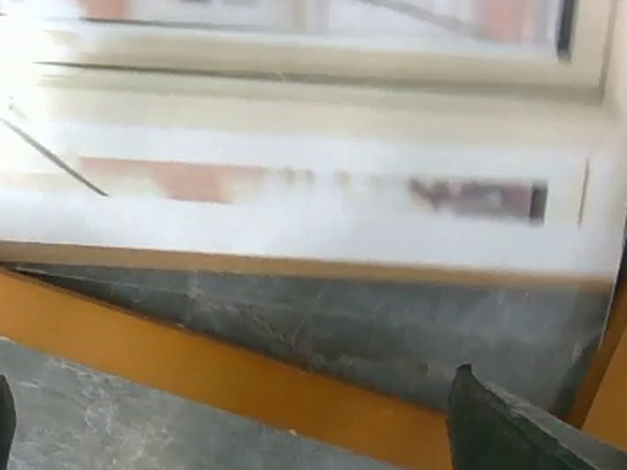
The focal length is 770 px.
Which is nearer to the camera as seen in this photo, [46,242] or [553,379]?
[46,242]

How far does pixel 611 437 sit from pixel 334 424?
0.09 m

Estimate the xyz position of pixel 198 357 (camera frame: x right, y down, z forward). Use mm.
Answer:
(-37, 39, 240)

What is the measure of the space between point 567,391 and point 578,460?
0.17 meters

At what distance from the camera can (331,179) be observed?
0.25 metres

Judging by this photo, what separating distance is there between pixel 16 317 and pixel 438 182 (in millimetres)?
141

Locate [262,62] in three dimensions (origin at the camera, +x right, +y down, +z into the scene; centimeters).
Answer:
(-1.7, -5.3, 24.2)

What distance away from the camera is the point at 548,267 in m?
0.26

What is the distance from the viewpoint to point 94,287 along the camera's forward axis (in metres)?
0.24

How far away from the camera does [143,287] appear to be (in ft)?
0.81

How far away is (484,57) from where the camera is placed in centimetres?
25.0

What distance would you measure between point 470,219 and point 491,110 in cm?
3.5

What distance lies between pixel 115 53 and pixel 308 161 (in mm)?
69

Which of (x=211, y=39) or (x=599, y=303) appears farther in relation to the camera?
(x=599, y=303)

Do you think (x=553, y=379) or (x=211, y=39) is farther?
(x=553, y=379)

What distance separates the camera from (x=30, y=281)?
0.23 metres

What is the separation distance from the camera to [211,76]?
0.790ft

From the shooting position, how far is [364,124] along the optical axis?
0.25 meters

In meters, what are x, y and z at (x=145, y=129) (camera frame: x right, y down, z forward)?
(-0.053, -0.033, 0.240)

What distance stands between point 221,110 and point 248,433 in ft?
0.35

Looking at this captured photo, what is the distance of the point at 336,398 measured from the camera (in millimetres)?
244
